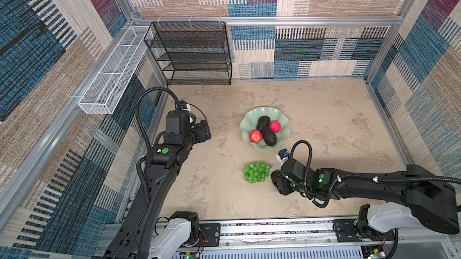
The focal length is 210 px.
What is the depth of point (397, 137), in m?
1.03
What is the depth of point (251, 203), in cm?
81.7
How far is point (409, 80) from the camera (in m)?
0.94
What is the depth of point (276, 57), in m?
1.16
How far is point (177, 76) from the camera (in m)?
1.23
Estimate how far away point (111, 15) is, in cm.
83.6
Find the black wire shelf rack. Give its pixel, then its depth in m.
(197, 52), 1.123 m
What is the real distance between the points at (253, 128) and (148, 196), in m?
0.60
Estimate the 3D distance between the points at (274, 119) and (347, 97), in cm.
43.3
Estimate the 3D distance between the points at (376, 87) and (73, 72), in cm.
135.8
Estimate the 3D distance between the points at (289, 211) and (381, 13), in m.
0.95
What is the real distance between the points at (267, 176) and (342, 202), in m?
0.30
